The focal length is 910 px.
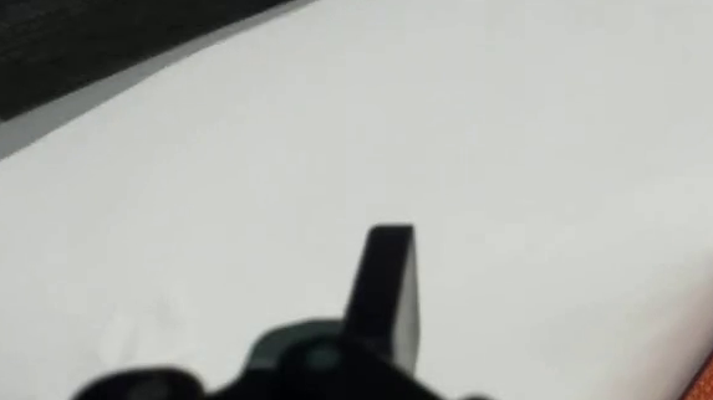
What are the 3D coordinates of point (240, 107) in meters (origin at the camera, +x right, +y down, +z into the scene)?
(-0.040, -0.033, 0.343)

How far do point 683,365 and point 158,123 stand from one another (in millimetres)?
237

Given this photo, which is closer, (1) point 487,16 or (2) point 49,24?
(1) point 487,16

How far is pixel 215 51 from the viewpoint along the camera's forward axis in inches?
13.15

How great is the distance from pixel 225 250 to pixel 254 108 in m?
0.06

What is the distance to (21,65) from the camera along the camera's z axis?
51.30 inches

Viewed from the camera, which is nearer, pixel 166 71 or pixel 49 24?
pixel 166 71

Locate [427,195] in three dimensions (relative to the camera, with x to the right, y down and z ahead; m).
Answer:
(0.028, -0.002, 0.363)

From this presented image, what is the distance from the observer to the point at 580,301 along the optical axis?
1.233 ft

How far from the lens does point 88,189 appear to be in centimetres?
34.6

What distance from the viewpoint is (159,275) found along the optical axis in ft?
1.20

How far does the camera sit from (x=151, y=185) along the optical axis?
1.147 ft

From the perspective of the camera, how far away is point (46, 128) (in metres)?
0.34

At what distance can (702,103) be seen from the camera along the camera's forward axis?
345mm

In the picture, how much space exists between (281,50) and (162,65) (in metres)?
0.04

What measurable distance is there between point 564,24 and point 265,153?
0.397 ft

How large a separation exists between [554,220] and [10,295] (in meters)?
0.20

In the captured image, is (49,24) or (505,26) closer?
(505,26)

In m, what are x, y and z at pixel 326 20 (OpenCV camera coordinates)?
(-0.009, -0.063, 0.333)

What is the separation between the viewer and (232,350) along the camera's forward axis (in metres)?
0.38

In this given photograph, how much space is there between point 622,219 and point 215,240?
16.1 cm
